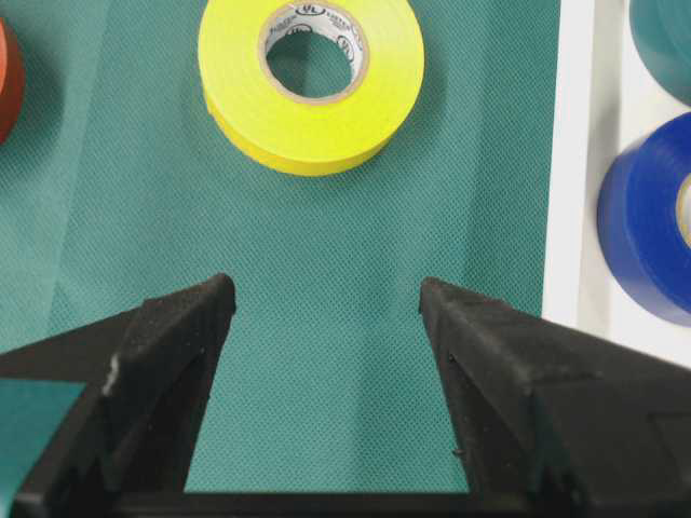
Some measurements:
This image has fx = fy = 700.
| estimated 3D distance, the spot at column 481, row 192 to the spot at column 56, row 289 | 6 inches |
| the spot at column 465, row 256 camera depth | 10 inches |
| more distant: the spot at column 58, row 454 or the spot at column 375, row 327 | the spot at column 375, row 327 |
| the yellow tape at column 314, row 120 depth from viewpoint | 9 inches |
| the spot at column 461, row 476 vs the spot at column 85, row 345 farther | the spot at column 461, row 476 |
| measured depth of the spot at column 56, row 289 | 9 inches |
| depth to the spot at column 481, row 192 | 10 inches |
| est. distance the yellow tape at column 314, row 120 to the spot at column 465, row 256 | 3 inches |
